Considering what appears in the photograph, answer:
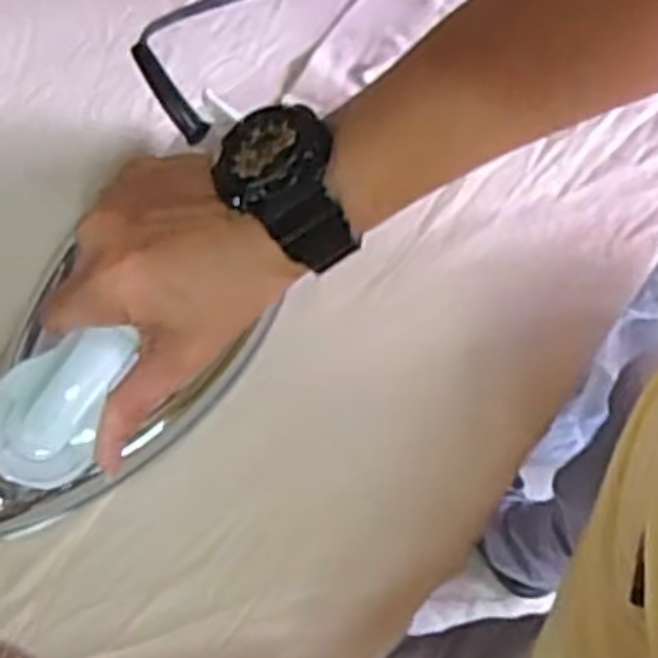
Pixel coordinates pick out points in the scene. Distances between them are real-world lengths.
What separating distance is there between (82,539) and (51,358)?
14.1 cm

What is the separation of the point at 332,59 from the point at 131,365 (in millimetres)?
255

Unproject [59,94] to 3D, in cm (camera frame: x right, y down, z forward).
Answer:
(-15.2, -13.3, 54.6)

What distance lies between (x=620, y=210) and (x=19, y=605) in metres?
0.398

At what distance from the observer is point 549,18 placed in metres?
0.366

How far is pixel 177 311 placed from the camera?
0.406 m

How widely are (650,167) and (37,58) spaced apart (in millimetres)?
358

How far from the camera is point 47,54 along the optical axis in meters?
0.547

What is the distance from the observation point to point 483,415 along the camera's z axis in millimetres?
563

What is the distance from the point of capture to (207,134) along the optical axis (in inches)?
19.15

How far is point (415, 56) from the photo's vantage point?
0.392 metres

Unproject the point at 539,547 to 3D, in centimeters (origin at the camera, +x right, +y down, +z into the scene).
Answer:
(21.6, 23.0, 112.1)

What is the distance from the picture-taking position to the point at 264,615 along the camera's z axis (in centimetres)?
52.8

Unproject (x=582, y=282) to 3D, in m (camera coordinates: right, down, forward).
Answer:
(0.140, -0.027, 0.596)

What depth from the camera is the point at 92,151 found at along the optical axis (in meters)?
0.546

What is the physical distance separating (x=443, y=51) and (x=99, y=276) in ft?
0.523

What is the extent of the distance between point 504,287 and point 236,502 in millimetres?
191

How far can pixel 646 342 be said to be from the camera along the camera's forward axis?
104.3cm
